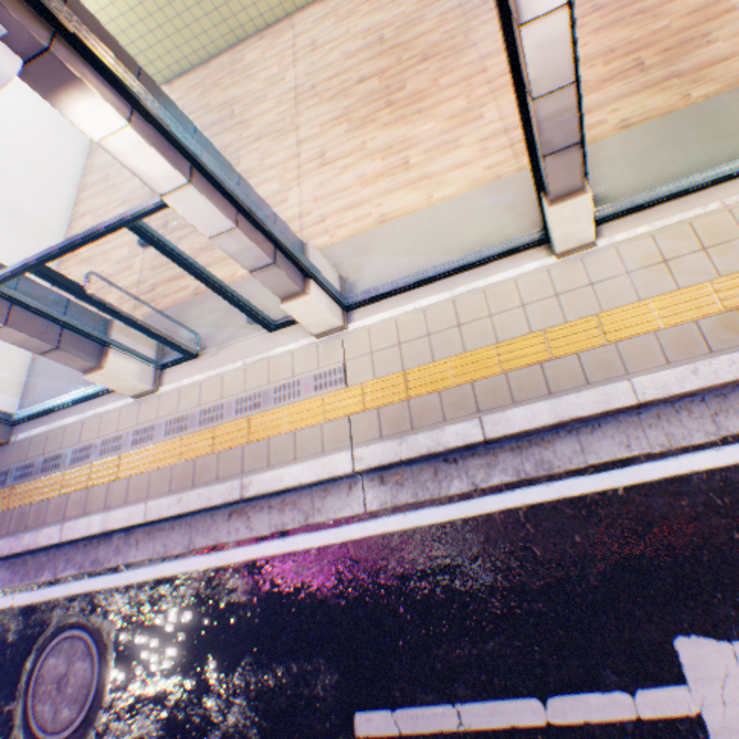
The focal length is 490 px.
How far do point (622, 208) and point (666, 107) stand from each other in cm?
147

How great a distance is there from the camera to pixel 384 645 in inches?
181

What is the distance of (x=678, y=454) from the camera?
409 cm

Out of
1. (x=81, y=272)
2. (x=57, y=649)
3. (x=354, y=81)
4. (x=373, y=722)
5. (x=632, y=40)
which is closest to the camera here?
(x=373, y=722)

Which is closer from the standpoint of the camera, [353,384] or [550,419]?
[550,419]

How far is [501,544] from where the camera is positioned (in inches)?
175

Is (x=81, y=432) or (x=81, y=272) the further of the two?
(x=81, y=272)

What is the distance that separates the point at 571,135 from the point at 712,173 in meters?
1.98

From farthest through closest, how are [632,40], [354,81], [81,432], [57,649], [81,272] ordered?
[81,272] → [354,81] → [81,432] → [57,649] → [632,40]

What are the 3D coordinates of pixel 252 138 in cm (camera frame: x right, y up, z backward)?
(-200, 401, -826)

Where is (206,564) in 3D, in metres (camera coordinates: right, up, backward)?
(-1.80, -2.15, -5.72)

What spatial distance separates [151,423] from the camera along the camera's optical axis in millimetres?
6636

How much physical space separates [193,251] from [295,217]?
188cm

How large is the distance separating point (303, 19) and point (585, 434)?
9.38m

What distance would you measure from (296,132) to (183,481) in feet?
18.4

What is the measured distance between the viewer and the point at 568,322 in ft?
15.4

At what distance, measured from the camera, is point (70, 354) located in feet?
19.2

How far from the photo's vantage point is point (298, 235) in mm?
6835

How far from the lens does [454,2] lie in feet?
24.2

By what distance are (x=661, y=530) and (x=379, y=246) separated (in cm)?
424

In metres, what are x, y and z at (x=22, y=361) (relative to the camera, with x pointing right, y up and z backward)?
(-5.62, 0.18, -8.23)

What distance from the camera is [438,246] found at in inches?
225
